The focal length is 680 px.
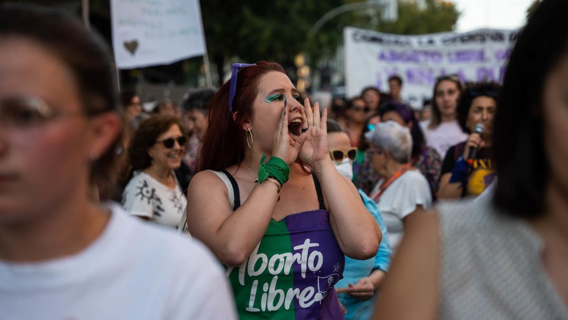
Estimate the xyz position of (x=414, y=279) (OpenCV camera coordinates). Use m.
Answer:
(0.28, 0.26, 1.46)

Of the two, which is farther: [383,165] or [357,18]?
[357,18]

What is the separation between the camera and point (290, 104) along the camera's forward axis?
315 centimetres

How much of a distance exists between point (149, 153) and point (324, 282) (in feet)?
9.29

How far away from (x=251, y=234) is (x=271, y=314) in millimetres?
376

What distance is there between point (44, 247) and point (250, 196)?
1489 mm

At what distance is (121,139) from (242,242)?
1.11 meters

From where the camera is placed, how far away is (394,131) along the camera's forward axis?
555 centimetres

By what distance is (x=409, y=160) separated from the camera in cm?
546

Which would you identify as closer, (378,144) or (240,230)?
(240,230)

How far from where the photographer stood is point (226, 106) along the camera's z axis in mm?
3229

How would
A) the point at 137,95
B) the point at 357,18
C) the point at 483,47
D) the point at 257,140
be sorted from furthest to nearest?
the point at 357,18 > the point at 483,47 > the point at 137,95 > the point at 257,140

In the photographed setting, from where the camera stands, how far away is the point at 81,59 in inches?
54.2

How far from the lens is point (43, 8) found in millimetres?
1419

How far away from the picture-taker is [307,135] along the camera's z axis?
314 cm

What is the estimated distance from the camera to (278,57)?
24906mm

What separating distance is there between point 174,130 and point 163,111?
2304 mm

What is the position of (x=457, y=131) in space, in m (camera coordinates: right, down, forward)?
(1.85, -0.31, 7.23)

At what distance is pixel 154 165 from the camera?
5.39 m

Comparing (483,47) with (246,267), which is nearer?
(246,267)

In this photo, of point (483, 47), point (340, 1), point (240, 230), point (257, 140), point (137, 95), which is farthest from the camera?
point (340, 1)

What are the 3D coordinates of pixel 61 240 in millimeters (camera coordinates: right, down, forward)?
(-444, 160, 1356)

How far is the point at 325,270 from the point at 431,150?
380cm
